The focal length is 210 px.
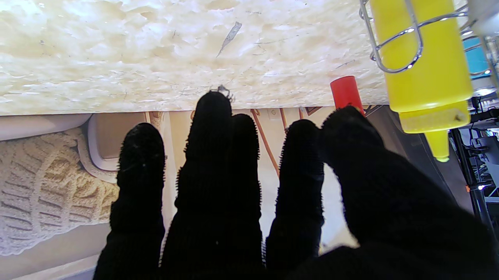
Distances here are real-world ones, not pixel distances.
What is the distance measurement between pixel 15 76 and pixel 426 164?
99.3 centimetres

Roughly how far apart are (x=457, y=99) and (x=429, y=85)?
1.9 cm

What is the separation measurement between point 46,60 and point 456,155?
107.9cm

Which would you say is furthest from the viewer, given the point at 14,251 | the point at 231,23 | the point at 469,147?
the point at 469,147

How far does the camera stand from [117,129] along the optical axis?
39.2 cm

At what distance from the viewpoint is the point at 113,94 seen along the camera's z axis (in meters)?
0.33

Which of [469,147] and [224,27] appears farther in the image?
[469,147]

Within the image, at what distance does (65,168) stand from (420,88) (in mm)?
442

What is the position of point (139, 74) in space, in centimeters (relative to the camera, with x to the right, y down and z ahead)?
(-13.4, -8.5, 28.4)

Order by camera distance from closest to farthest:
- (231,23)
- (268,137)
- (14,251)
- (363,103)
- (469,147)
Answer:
(231,23) → (14,251) → (268,137) → (363,103) → (469,147)

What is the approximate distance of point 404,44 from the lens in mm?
139

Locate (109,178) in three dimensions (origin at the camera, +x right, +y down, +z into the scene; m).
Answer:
(-0.218, 0.067, 0.355)

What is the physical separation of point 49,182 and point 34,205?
0.03 m

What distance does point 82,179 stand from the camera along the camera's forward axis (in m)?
0.33

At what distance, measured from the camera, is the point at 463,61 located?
132 millimetres

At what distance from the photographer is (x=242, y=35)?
0.23m

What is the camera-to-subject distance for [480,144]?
0.85m

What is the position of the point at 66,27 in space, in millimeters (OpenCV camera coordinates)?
(-148, -96, 180)

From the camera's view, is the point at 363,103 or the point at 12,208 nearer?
the point at 12,208

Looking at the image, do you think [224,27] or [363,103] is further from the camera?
[363,103]

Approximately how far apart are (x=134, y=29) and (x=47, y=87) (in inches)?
6.69

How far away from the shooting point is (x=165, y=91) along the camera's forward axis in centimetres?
35.1

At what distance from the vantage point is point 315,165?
0.355 feet
